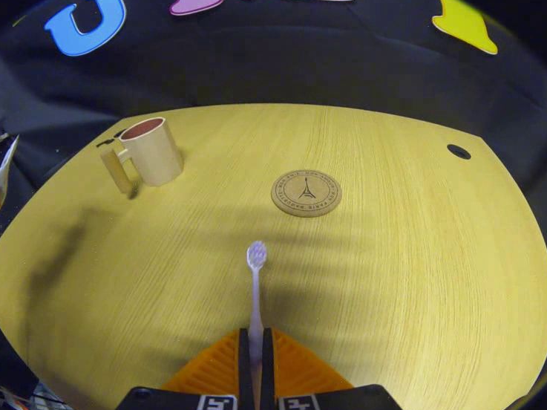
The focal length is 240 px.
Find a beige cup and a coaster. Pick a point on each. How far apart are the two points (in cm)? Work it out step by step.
Beige cup: pixel (151, 149), depth: about 30.2 cm
Coaster: pixel (306, 190), depth: about 29.9 cm
Offset across the image: about 22.2 cm
Depth offset = 30.2 - 29.9 = 0.3 cm
Straight-line distance = sqrt(offset across the image^2 + depth offset^2) = sqrt(22.2^2 + 0.3^2) = 22.2 cm
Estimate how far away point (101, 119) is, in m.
0.634
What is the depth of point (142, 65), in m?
0.427
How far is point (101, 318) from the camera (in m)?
0.223
